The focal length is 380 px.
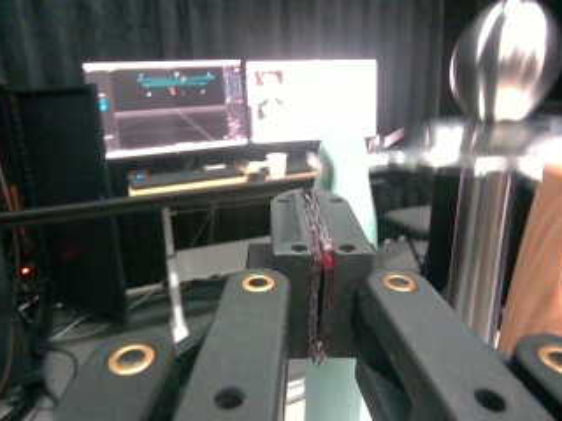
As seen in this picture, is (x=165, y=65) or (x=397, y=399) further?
(x=165, y=65)

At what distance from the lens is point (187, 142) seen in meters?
1.540

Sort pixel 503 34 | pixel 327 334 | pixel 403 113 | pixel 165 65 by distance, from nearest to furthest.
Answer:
pixel 327 334 → pixel 503 34 → pixel 165 65 → pixel 403 113

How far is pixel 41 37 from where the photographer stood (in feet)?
5.320

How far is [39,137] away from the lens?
159.3 centimetres

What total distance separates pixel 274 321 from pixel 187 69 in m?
1.574

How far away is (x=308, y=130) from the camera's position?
174.5 centimetres

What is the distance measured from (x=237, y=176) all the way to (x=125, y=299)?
716 millimetres

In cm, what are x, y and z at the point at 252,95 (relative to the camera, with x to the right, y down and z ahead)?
(-12.2, -48.3, 160.0)

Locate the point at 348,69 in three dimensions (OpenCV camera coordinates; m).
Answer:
(0.308, -0.646, 1.748)

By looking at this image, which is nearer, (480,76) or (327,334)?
(327,334)

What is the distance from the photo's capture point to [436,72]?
2419mm

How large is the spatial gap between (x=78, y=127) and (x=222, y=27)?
89.2 centimetres

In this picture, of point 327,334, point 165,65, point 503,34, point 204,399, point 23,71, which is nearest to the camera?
point 204,399

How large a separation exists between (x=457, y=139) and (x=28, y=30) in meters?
2.015

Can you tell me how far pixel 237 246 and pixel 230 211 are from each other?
278 mm

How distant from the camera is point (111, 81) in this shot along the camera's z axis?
1.382 m

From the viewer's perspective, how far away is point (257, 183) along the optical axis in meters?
1.137

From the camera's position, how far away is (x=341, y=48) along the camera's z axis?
214.7 cm

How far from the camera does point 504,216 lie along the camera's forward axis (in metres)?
0.134

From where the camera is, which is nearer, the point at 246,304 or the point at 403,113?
the point at 246,304

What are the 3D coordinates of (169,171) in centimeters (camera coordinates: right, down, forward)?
(-47.3, -16.7, 160.4)

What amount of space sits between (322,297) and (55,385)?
1.787 meters
